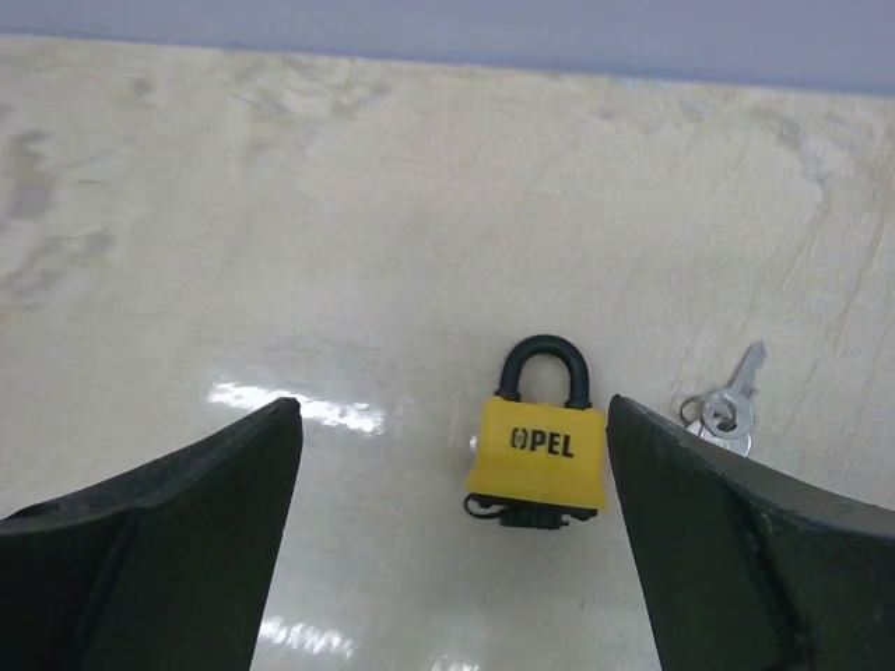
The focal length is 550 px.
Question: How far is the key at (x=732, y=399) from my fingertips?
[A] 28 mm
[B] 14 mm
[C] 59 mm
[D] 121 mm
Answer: [D]

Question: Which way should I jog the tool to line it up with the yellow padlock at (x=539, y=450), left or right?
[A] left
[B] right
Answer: [B]

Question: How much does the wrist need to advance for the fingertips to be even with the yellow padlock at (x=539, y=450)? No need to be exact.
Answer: 11 mm

